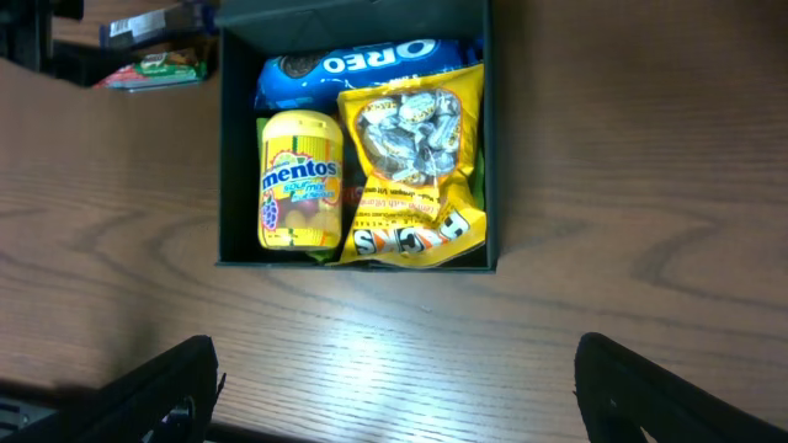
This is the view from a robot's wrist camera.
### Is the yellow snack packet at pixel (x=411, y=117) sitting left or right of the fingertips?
right

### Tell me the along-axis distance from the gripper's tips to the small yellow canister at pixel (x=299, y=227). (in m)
0.158 m

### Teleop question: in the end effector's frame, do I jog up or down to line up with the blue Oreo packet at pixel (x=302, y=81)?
up

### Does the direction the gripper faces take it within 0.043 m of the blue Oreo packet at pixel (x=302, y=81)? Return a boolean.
false

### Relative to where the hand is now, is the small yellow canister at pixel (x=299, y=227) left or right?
left

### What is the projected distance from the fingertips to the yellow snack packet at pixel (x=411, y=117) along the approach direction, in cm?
20.8 cm

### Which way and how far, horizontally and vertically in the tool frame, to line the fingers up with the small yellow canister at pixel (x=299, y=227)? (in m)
0.059 m to the left, 0.039 m down

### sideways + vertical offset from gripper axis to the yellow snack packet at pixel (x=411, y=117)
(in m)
0.013 m to the right, 0.021 m up

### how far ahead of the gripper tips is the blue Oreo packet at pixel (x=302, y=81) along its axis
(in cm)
26.0 cm

